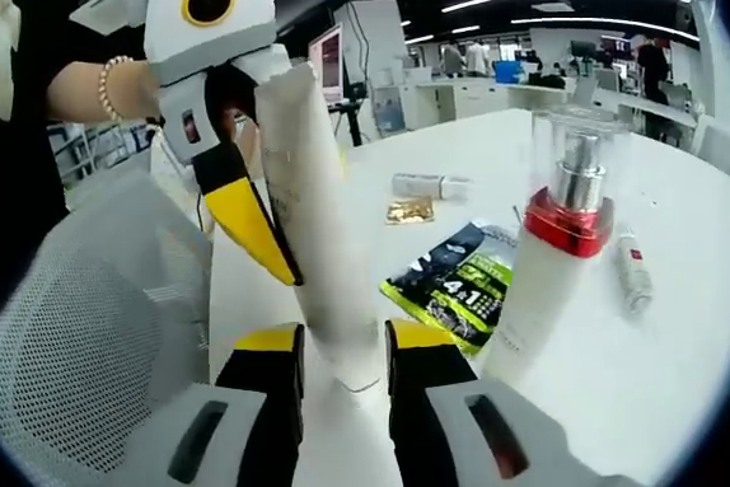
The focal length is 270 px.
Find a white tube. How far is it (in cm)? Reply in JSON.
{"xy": [299, 146], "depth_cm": 8.1}
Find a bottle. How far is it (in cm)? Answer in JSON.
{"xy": [570, 237], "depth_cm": 7.0}
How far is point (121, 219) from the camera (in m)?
0.257
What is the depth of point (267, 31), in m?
0.129
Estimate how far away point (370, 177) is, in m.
0.522
